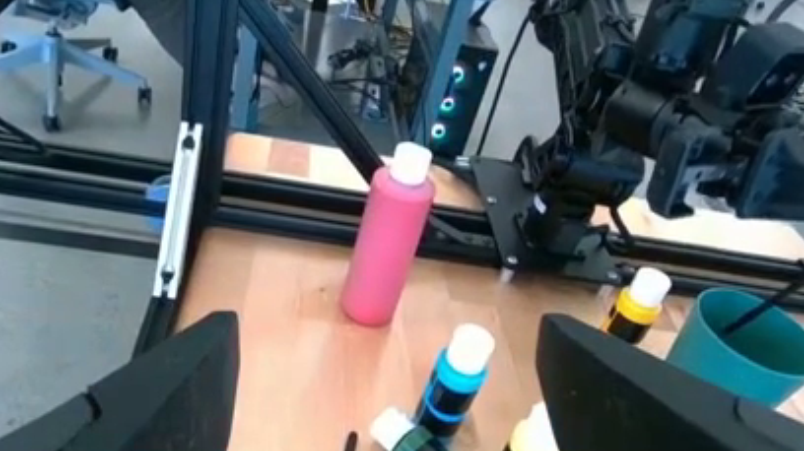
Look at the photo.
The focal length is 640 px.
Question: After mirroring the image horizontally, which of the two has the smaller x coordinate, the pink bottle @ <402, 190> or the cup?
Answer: The cup.

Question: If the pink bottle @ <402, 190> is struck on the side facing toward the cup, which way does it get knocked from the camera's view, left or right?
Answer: Left.

